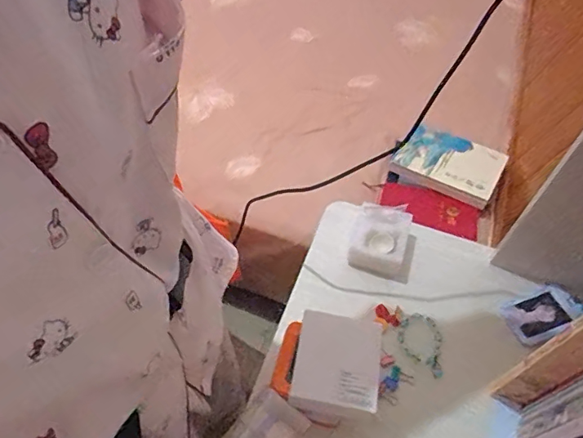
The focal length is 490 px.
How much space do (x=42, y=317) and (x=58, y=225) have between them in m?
0.048

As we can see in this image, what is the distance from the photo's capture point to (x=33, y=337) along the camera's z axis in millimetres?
227

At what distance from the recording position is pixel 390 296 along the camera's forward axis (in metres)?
0.718

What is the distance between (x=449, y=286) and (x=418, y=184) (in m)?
0.441

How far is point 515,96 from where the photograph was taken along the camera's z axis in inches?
57.04

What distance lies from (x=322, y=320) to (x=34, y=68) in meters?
0.426

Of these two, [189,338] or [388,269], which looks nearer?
[189,338]

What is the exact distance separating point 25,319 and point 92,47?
12.5cm

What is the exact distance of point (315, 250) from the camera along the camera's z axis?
757mm

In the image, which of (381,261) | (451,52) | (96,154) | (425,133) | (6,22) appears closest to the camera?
(6,22)

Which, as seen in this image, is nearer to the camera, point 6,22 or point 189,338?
point 6,22

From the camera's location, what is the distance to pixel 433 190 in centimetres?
111.8

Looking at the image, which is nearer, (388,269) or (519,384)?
(519,384)

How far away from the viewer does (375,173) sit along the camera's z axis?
116.4cm

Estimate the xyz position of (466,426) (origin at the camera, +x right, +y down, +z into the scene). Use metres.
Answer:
(0.219, 0.260, 0.608)

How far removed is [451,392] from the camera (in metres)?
0.630

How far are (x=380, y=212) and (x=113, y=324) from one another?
0.514 meters

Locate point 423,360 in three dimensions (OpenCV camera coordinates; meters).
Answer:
(0.178, 0.192, 0.659)

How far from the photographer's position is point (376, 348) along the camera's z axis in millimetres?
536

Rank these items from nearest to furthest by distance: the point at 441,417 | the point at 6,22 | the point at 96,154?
the point at 6,22 → the point at 96,154 → the point at 441,417

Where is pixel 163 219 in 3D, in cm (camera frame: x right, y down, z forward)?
(-8.8, 0.0, 33.4)

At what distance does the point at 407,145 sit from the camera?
1.170m

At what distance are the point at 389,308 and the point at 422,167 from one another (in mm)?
515
